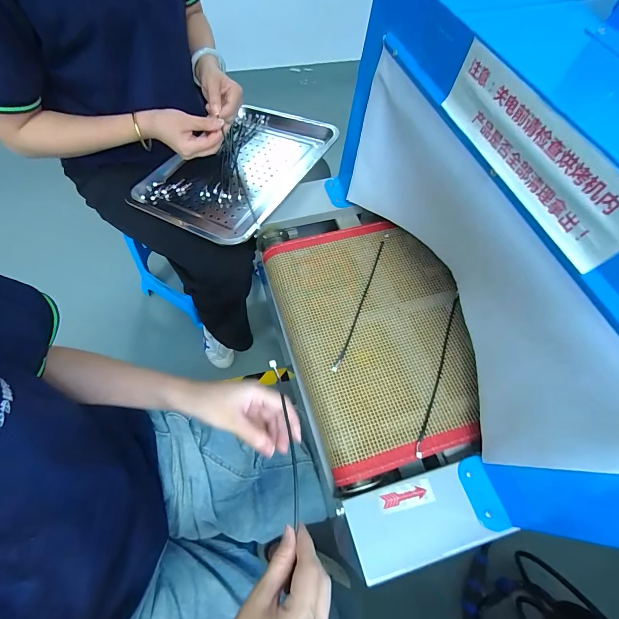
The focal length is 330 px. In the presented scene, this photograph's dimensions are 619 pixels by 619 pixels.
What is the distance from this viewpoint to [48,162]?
5.782 feet

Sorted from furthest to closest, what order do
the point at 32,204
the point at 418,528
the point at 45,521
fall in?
the point at 32,204 > the point at 418,528 > the point at 45,521

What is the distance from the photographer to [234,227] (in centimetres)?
58.4

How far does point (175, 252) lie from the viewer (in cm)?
67.3

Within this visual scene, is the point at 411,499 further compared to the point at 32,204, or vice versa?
the point at 32,204

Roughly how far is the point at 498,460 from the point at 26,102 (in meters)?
0.85

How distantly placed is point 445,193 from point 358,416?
329mm

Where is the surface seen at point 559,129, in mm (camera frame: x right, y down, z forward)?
(181, -132, 253)

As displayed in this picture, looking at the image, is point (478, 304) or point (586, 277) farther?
point (478, 304)

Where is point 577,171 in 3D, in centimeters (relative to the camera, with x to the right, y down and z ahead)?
(19.0, -9.9, 24.9)

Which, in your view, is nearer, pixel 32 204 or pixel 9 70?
pixel 9 70

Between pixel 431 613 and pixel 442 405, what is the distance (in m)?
0.72

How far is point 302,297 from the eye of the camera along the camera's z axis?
557mm

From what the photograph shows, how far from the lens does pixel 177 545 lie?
1.603 feet

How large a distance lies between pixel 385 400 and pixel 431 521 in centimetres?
14.8

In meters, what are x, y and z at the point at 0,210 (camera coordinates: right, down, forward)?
(-1.907, -0.612, 1.873)

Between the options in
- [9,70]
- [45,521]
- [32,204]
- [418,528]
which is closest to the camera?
[45,521]

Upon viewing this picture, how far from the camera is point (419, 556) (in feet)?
1.31

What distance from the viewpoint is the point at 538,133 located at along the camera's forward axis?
0.27m

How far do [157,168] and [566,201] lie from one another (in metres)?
0.67

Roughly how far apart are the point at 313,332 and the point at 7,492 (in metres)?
0.39

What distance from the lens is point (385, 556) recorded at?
1.306ft

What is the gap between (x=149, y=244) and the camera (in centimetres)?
69.0
